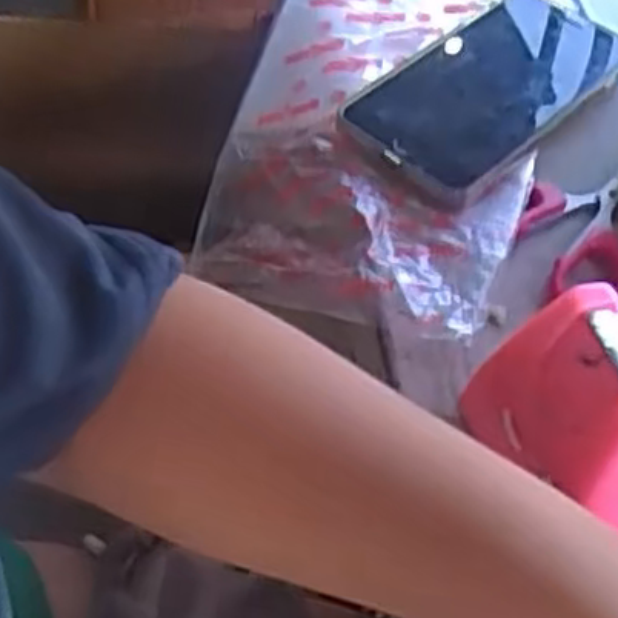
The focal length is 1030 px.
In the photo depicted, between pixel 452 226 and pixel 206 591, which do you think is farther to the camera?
pixel 206 591

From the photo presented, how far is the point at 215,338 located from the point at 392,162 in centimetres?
18.1

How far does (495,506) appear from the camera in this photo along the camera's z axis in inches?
10.87

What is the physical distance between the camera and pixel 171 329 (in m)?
0.336

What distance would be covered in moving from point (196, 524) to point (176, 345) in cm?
5.8

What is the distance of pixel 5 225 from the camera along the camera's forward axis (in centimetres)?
28.6

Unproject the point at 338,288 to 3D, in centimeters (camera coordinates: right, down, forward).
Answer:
(1.2, -0.9, 44.9)

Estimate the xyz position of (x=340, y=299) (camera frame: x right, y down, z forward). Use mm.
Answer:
(13, -5, 448)

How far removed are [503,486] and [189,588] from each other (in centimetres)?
30.7

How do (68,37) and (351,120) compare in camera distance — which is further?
(68,37)

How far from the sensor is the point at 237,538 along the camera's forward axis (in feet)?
1.076

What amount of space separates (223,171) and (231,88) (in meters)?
0.333

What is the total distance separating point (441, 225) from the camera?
471 mm

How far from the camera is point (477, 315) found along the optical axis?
1.444ft

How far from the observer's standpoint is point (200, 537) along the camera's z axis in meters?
0.339

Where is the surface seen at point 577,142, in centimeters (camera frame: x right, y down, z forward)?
(13.6, -8.6, 53.7)

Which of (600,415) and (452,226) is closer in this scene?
(600,415)

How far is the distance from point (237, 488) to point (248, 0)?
3.202ft

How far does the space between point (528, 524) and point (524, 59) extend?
327 mm

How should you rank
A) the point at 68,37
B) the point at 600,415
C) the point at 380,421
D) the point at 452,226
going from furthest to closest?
the point at 68,37 → the point at 452,226 → the point at 600,415 → the point at 380,421

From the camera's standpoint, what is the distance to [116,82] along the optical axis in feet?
2.744

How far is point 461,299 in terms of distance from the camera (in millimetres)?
444

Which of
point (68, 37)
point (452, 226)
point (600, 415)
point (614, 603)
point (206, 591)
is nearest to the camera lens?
point (614, 603)
